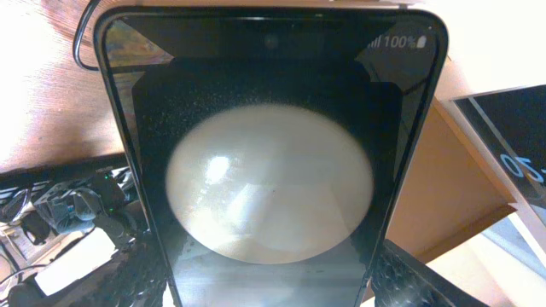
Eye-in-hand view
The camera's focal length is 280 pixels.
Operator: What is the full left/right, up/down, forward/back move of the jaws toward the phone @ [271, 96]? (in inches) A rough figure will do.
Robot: 0 in to the right / 2 in up / 0 in back
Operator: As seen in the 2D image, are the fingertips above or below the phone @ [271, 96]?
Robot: below
